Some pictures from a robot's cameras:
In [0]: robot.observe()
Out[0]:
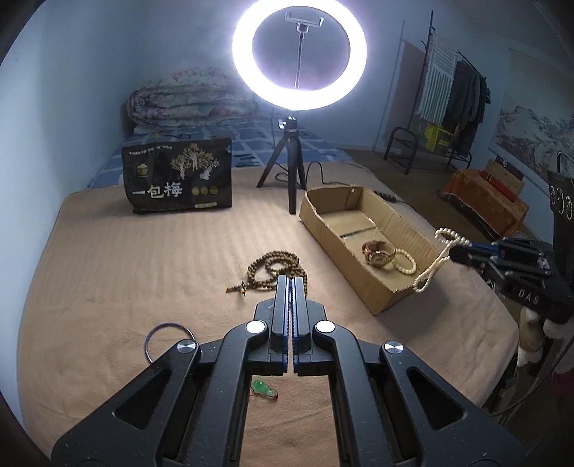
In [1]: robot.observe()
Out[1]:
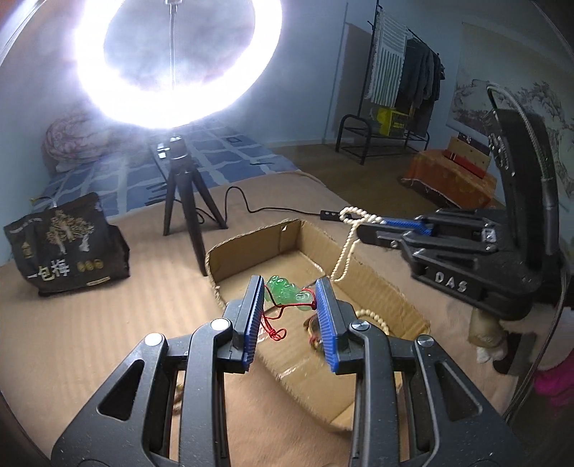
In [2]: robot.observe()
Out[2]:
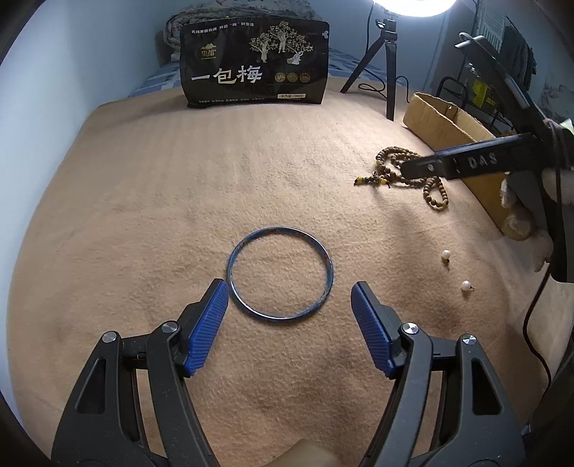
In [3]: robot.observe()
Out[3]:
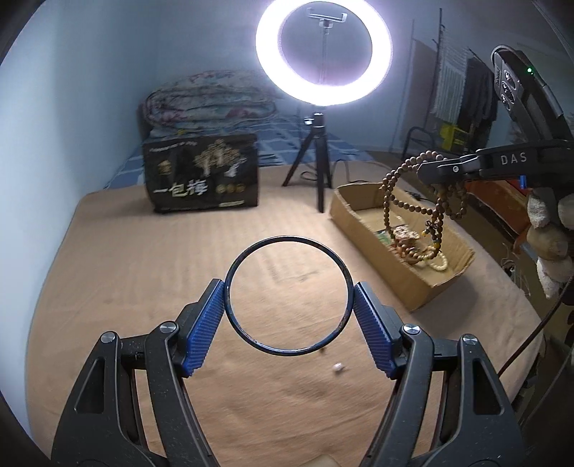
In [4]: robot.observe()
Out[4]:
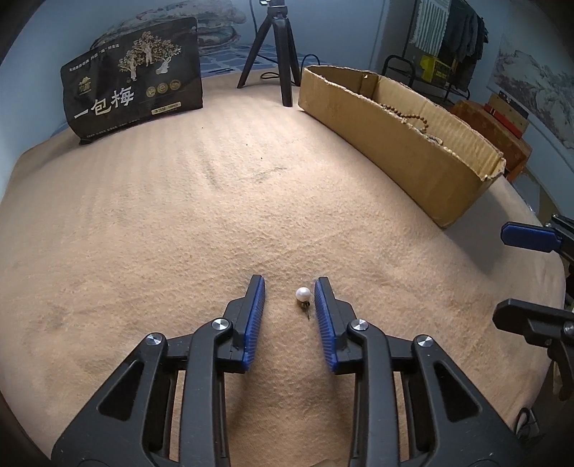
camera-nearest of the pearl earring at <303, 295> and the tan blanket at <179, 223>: The pearl earring
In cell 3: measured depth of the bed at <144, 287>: 26.6 cm
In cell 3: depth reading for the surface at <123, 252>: 31.2 cm
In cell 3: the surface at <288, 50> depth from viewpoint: 30.9 cm
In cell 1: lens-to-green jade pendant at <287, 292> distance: 12.2 cm
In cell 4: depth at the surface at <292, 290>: 12.6 cm
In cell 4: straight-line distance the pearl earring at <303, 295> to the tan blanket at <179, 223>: 10.1 cm
